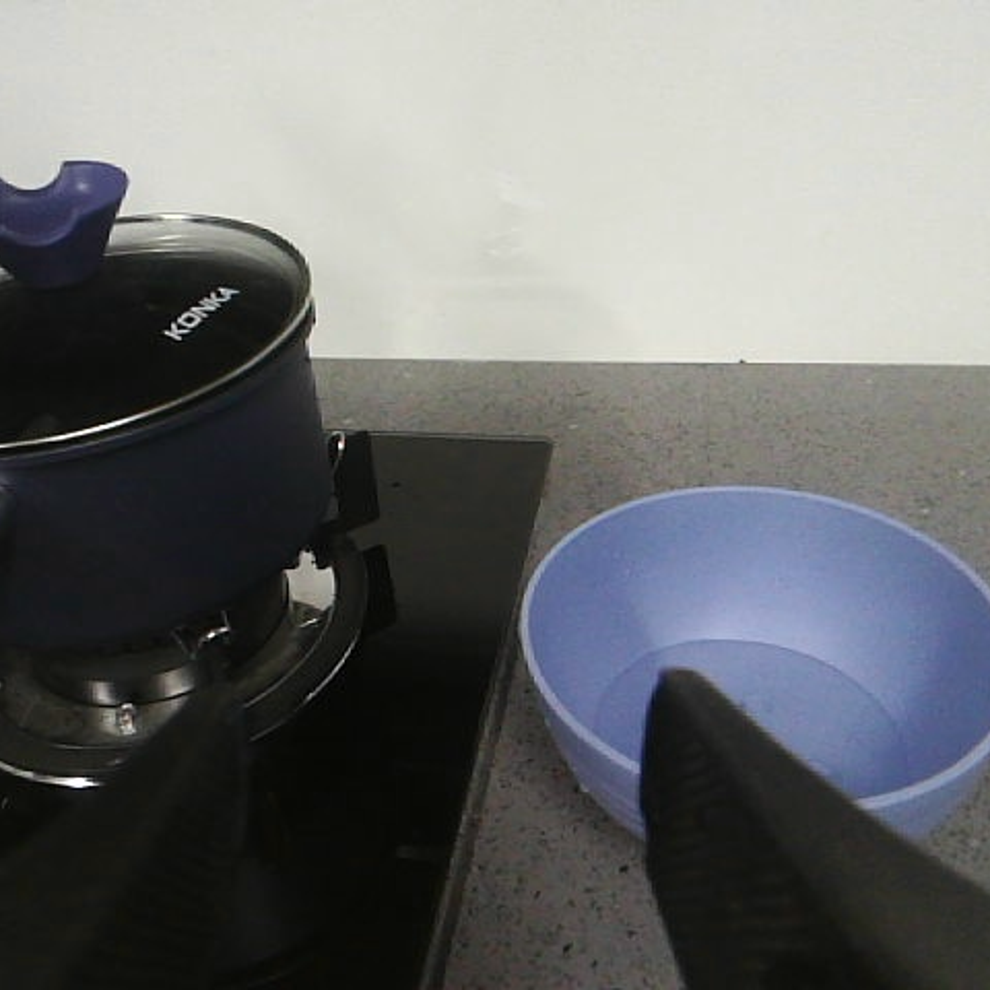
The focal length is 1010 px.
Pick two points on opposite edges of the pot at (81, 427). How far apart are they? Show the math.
Actual span ≈ 17.2 cm
Opposite edges: (43, 649), (99, 163)
Span in pixels = sqrt((99 - 43)^2 + (649 - 163)^2) = 489 px
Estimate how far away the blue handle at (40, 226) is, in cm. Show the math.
Actual span ≈ 3.4 cm
Opposite edges: (32, 190), (53, 287)
Span in pixels = sqrt((53 - 32)^2 + (287 - 190)^2) = 99 px
Distance = focal length * actual span / span in pixels = 1010 * 3.4 / 99 = 34.7 cm
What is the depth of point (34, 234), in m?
0.339
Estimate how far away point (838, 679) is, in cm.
36.7
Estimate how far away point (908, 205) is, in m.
0.552
